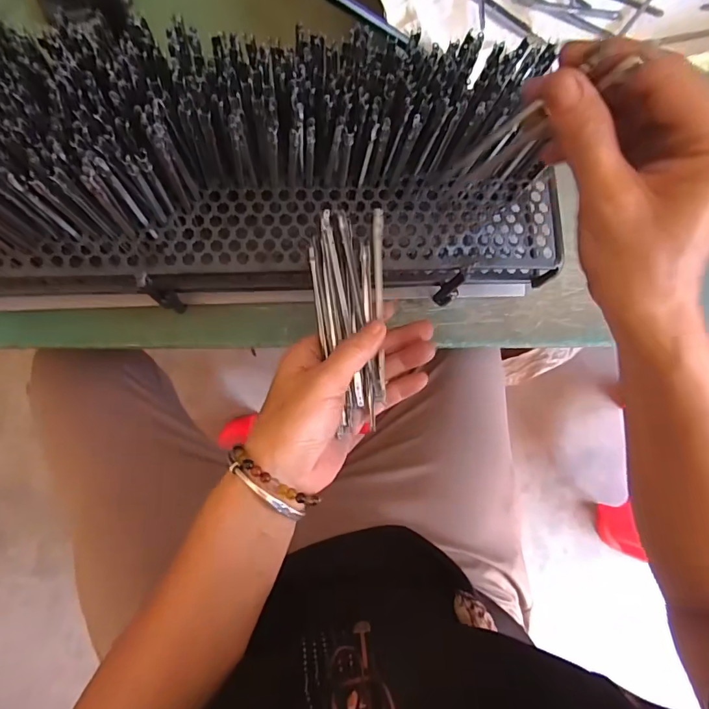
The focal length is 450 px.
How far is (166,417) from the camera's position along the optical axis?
0.475m

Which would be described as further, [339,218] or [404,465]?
[404,465]

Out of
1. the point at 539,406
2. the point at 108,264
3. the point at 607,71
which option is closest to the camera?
the point at 607,71

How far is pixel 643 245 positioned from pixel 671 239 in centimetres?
1.1

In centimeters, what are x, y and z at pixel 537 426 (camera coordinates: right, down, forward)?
(42.4, 16.8, 103.8)

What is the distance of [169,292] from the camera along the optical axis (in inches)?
12.82

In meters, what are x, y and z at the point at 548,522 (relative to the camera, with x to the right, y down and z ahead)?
(0.443, 0.384, 1.024)

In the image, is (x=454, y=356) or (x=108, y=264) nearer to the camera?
(x=108, y=264)

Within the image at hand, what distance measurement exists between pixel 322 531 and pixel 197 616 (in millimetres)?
179

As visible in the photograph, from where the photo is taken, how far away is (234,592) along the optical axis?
25.8 centimetres

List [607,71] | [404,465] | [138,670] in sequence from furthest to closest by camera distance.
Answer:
[404,465] > [138,670] > [607,71]

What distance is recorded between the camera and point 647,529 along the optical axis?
0.287 meters

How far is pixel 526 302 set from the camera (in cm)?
41.8

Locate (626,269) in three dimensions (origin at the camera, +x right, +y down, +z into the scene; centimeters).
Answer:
(12.1, -3.8, 19.9)

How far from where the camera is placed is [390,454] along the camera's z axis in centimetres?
45.2

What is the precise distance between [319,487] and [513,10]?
502mm

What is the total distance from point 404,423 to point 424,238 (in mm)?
215

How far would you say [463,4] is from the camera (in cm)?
45.0

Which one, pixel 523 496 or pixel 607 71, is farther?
pixel 523 496

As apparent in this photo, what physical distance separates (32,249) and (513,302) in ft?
1.240

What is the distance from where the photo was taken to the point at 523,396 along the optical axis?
103.5 cm

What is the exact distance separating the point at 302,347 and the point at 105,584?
322 millimetres

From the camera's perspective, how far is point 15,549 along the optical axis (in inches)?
35.44
